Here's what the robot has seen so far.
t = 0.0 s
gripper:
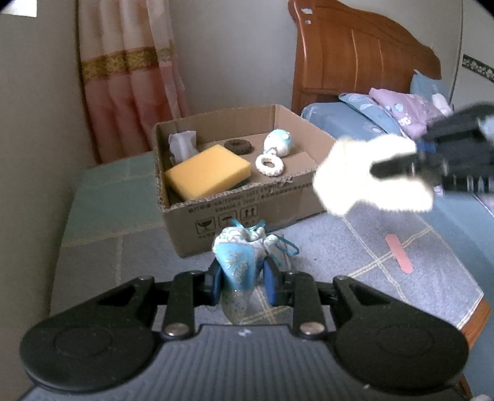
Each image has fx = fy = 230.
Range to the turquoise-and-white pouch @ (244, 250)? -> 5.5in
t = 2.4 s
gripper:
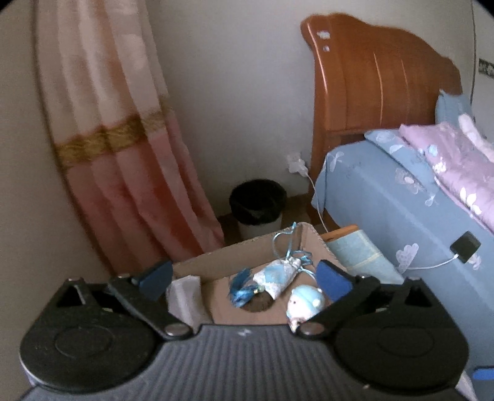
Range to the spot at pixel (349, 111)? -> 34.6in
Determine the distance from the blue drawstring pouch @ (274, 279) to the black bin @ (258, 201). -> 32.0in
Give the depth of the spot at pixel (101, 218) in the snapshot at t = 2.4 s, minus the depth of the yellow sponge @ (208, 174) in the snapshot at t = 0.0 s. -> 8.6in
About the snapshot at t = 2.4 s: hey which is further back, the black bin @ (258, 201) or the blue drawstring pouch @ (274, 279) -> the black bin
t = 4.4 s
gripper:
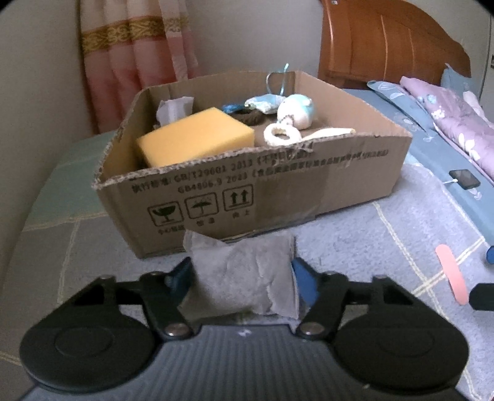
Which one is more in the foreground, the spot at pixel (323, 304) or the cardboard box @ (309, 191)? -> the spot at pixel (323, 304)
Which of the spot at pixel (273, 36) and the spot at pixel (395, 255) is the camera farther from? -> the spot at pixel (273, 36)
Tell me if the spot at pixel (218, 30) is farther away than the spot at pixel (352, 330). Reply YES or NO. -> YES
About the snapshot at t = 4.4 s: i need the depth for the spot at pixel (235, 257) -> 5.5in
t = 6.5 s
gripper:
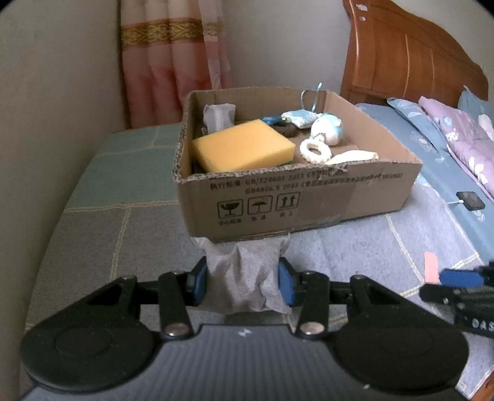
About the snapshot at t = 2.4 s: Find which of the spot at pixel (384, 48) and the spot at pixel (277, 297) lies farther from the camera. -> the spot at pixel (384, 48)
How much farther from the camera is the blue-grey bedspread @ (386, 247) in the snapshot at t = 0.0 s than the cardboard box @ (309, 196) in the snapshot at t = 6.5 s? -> 2.8in
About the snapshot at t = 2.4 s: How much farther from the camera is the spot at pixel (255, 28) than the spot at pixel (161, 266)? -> 24.1in
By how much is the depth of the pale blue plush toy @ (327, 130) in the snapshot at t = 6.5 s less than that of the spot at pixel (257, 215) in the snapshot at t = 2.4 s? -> 25.9in
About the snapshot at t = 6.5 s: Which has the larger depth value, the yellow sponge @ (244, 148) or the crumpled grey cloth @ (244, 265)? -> the yellow sponge
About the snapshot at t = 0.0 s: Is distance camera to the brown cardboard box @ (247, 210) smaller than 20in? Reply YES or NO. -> YES
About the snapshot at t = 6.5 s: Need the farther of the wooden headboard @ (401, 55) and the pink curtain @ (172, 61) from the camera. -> the wooden headboard
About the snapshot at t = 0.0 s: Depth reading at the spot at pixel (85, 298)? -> 8.0in
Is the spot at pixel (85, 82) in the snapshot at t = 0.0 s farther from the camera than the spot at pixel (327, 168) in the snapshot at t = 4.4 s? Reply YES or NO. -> YES
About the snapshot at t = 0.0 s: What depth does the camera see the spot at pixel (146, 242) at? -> 10.6in
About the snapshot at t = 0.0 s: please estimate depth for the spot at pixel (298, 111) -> 43.5in
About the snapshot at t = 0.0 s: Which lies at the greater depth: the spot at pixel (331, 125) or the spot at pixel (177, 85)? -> the spot at pixel (331, 125)
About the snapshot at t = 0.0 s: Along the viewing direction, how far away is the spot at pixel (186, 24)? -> 29.9in
